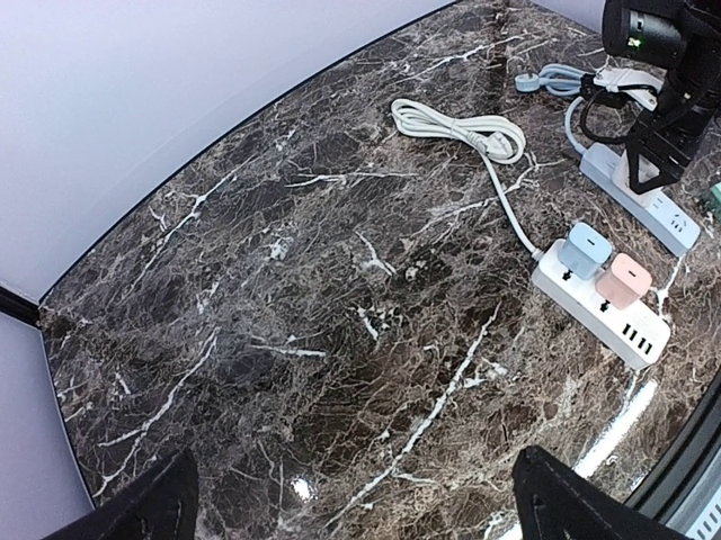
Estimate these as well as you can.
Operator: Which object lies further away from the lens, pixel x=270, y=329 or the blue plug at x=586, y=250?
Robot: pixel x=270, y=329
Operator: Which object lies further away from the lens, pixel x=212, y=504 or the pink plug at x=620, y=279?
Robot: pixel x=212, y=504
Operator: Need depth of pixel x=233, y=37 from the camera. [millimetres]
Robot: 483
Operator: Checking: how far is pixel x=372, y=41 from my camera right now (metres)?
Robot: 0.620
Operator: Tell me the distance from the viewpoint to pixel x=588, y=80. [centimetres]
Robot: 31.6
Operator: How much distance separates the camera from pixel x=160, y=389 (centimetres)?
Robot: 40.4
